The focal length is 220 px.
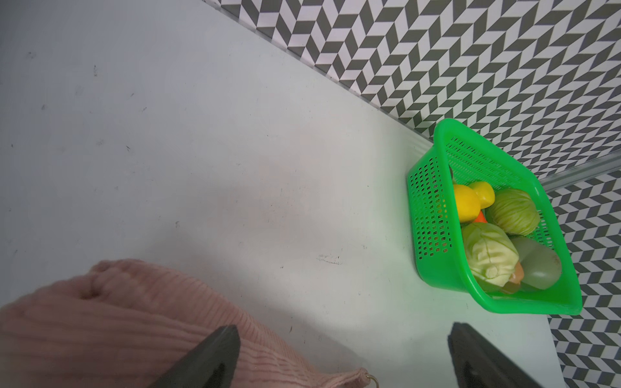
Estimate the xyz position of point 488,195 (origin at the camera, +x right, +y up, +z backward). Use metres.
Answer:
(0.312, 0.016, -0.413)

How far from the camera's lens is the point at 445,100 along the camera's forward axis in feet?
1.362

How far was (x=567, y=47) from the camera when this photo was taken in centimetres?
32.4

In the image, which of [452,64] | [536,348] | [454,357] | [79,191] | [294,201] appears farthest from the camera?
[536,348]

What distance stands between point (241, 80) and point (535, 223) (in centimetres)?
55.5

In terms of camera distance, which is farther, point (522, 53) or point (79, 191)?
point (522, 53)

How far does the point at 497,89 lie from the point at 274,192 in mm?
431

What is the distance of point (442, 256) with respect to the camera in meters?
0.289

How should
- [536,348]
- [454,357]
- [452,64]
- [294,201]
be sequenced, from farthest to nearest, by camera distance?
[536,348]
[452,64]
[294,201]
[454,357]

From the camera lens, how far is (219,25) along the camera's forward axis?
0.320m

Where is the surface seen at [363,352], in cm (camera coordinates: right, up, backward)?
(4.7, -16.7, -26.1)

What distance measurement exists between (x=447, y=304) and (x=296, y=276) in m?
0.271

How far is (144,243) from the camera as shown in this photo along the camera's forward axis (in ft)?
0.633

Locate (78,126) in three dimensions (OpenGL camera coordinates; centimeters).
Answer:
(-22.5, 6.6, -19.9)

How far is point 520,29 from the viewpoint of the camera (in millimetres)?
307

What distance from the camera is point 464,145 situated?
1.238ft

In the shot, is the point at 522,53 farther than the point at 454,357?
Yes

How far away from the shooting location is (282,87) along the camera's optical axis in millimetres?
342

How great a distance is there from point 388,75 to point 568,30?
24.1cm

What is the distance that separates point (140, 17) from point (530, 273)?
652mm

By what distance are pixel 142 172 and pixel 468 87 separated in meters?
0.499

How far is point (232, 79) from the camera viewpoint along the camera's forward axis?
301mm

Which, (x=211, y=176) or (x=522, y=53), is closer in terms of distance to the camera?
(x=211, y=176)
